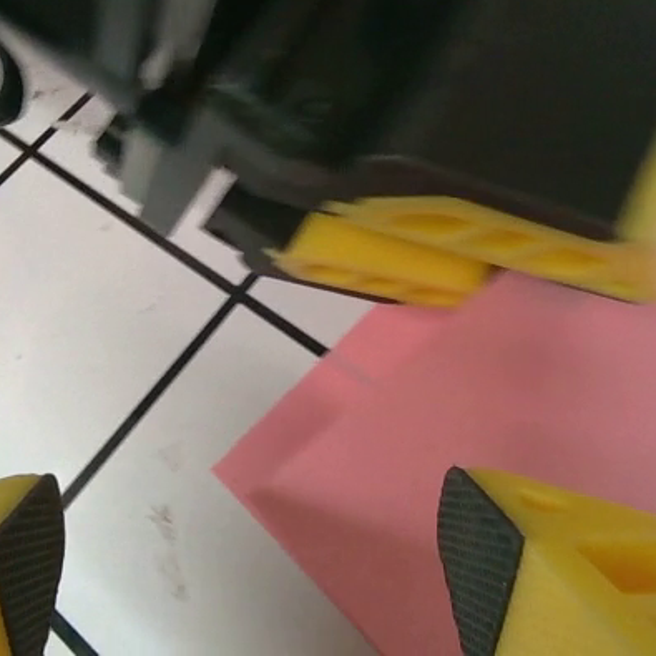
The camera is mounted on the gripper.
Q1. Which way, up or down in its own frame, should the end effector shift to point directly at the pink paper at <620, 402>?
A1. down

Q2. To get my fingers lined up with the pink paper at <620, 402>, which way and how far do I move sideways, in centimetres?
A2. right by 10.0

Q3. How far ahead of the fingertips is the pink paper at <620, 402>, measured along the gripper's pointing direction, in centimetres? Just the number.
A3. 7.2

